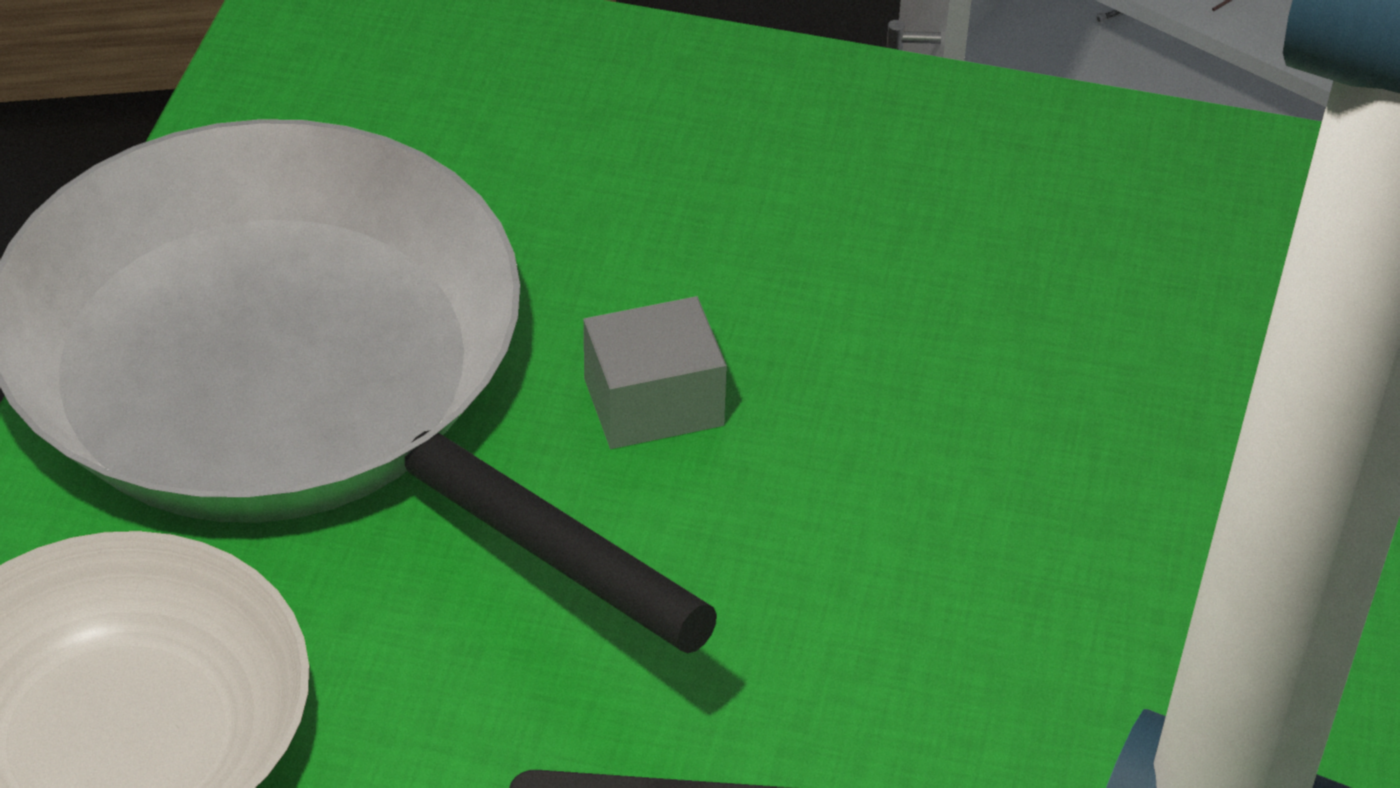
Which of the block near x=654, y=372 and pixel x=1319, y=689 is at the front, depth-wise?

Should be pixel x=1319, y=689.

Which of pixel x=1146, y=710 and pixel x=140, y=457 is at the front, depth-wise?

Should be pixel x=1146, y=710.

From where this photo was taken, how far away is the pan near x=285, y=338?

1.3 m or so.

Depth reading at pixel x=242, y=703?

1.2 m.

Along the viewing direction, how far away is pixel x=1339, y=725?

1.2 m from the camera.

pixel x=626, y=355 further than 1 m from cam
Return a boolean.

true

I'd like the distance from the camera to pixel x=343, y=323.

Close to 1.3 m.

How far apart are pixel x=1319, y=689 and the block near x=654, y=372 in real space, point to point?

~0.5 m

